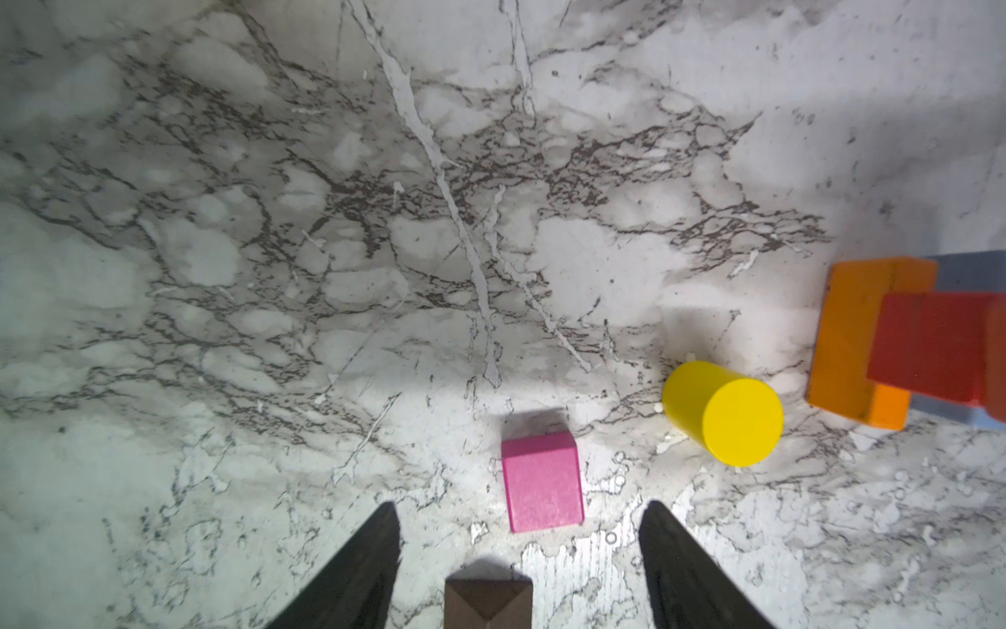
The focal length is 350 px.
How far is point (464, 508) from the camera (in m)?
0.153
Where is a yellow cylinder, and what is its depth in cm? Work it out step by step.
Pixel: (724, 407)
Edge pixels: (698, 441), (749, 377)
Apparent size = √((749 - 698)² + (441 - 377)²) = 82 px
True size ≈ 2.7 cm
Depth = focal length × true size / apparent size = 350 × 2.7 / 82 = 11.5 cm
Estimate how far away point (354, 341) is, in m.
0.144
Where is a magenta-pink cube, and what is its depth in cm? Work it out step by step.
Pixel: (539, 459)
Edge pixels: (505, 487), (579, 476)
Apparent size = √((579 - 505)² + (487 - 476)²) = 75 px
True size ≈ 2.9 cm
Depth = focal length × true size / apparent size = 350 × 2.9 / 75 = 13.5 cm
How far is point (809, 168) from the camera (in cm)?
14.7
